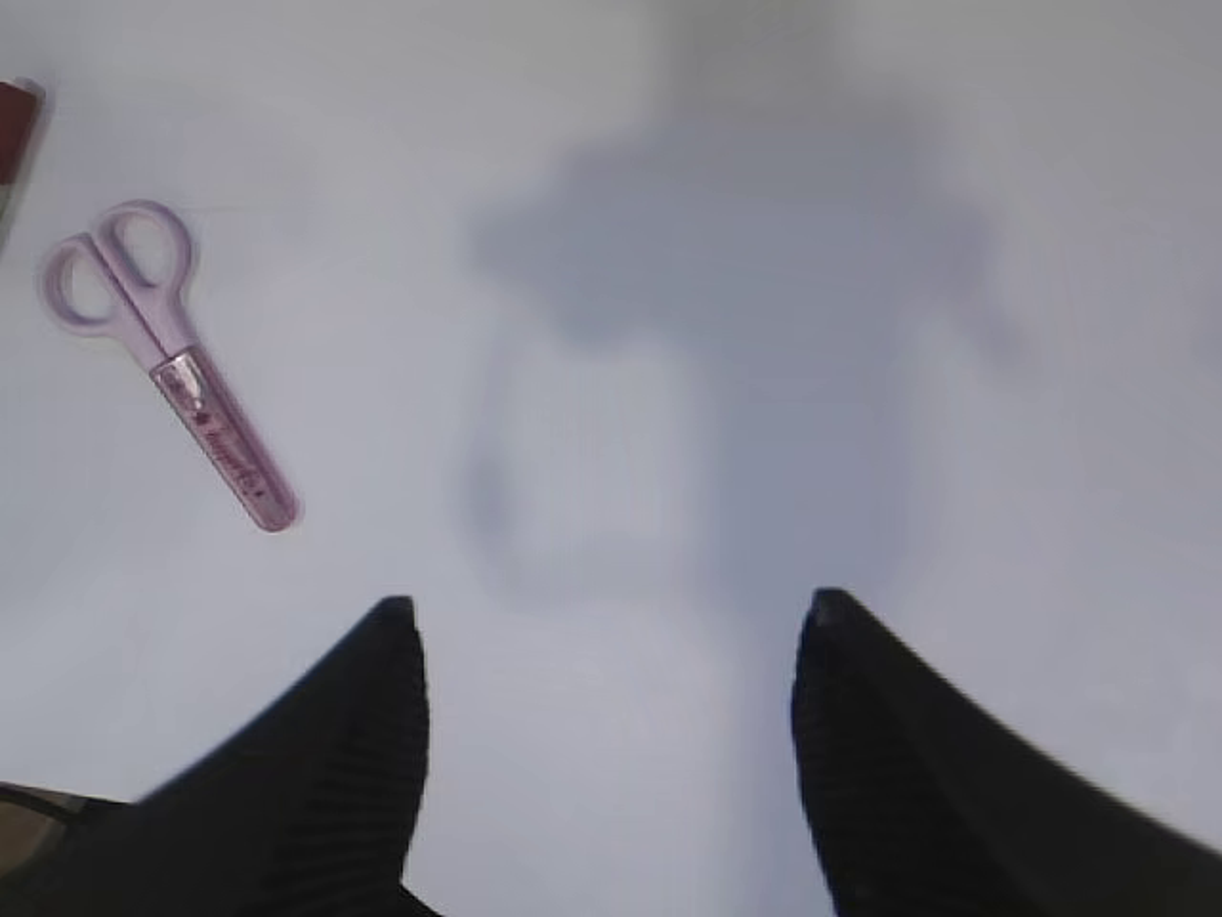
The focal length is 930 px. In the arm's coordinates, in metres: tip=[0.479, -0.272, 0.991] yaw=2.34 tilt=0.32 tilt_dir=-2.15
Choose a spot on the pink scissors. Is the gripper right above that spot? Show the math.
Pink scissors: pixel (146, 319)
Spot straight below the gripper: (637, 432)
Error right in the image ≈ -0.167 m
Error up in the image ≈ 0.038 m
Image right, in the arm's axes = (cos(yaw), sin(yaw)) = (cos(2.34), sin(2.34)) = (-0.696, 0.718)
Image up, in the arm's axes = (-sin(yaw), cos(yaw)) = (-0.718, -0.696)
Move = error right · image right + error up · image up = -0.167 · (-0.696, 0.718) + 0.038 · (-0.718, -0.696) = (0.089, -0.146) m
Goal = tip + move = (0.479, -0.272) + (0.089, -0.146) = (0.568, -0.418) m
Distance to move = √(0.089² + (-0.146)²) = 0.171 m
Lined up (within 0.02 m)? 0.171 ≥ 0.02, so no
